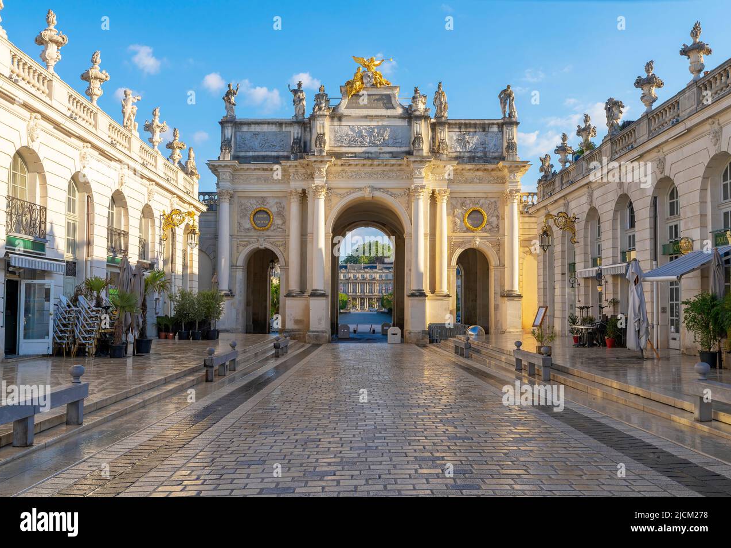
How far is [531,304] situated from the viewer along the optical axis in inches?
1375

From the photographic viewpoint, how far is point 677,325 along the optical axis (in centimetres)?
1841

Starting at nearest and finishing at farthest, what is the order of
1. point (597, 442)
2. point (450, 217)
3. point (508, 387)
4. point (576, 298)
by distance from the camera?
1. point (597, 442)
2. point (508, 387)
3. point (576, 298)
4. point (450, 217)

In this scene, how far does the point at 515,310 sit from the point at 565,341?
901cm

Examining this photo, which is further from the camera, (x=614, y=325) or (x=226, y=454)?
(x=614, y=325)

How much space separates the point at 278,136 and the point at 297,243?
6336 mm

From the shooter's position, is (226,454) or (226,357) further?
(226,357)

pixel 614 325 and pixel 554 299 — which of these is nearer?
pixel 614 325

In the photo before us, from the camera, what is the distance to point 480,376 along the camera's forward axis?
14.7 meters

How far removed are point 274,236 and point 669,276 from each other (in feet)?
73.1

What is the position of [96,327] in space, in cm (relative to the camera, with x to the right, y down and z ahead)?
(-745, 147, 1640)

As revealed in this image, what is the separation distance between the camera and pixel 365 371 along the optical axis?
15946 millimetres

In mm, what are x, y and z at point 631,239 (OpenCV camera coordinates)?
(9783, -1277, 21867)

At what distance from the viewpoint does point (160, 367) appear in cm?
1375

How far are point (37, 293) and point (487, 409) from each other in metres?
12.6

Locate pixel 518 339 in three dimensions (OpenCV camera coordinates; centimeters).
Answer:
(686, 293, 2675)

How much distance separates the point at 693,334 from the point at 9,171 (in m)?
18.8

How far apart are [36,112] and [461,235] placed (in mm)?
22870

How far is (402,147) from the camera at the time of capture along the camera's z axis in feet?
105

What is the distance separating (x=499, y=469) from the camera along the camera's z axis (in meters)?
6.02

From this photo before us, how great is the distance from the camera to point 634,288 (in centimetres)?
1599

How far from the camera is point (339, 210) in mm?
31856

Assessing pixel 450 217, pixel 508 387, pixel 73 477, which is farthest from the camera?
pixel 450 217
